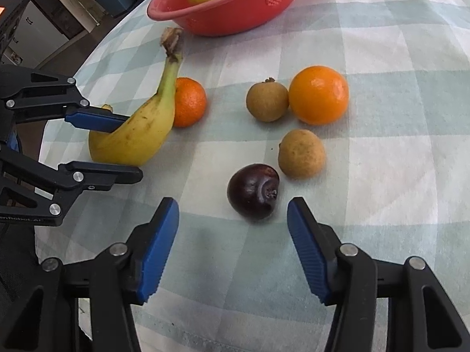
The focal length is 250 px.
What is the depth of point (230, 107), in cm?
18.7
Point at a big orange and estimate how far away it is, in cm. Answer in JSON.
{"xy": [319, 94], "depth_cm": 12.9}
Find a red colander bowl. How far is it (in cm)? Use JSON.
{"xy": [271, 2], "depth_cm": 19.5}
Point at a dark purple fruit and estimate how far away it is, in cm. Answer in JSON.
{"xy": [253, 191], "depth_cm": 12.2}
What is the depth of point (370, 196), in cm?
11.4
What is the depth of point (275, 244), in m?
0.121
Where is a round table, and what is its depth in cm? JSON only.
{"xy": [431, 62], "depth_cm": 13.1}
